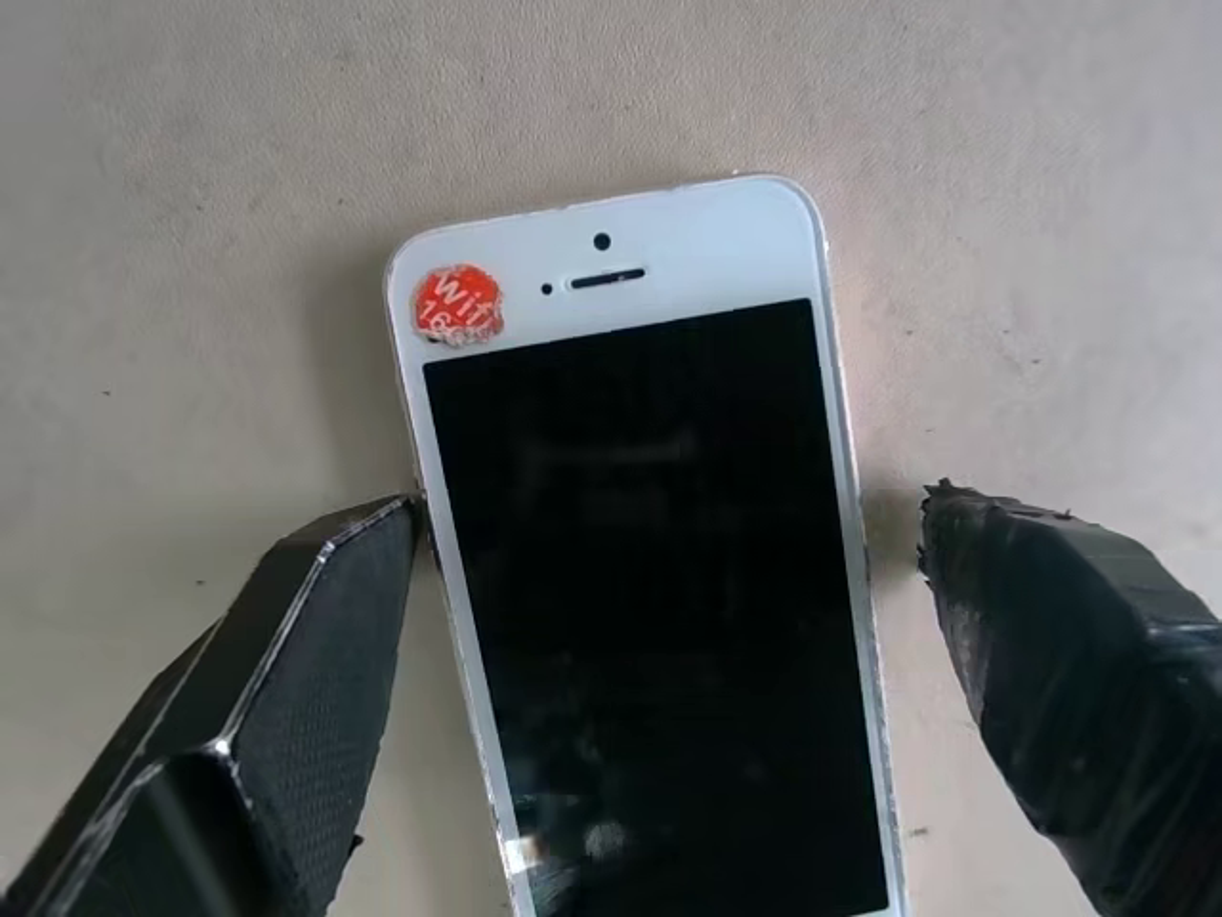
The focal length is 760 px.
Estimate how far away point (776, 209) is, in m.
0.097
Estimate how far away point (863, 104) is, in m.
0.099
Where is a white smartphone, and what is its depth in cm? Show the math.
Location: (640, 575)
Edge pixels: (448, 598), (864, 540)
Apparent size = √((864 - 448)² + (598 - 540)²) = 420 px
Actual size ≈ 5.6 cm
Depth = focal length · actual size / apparent size = 760 · 5.6 / 420 = 10.1 cm
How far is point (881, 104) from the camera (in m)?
0.099
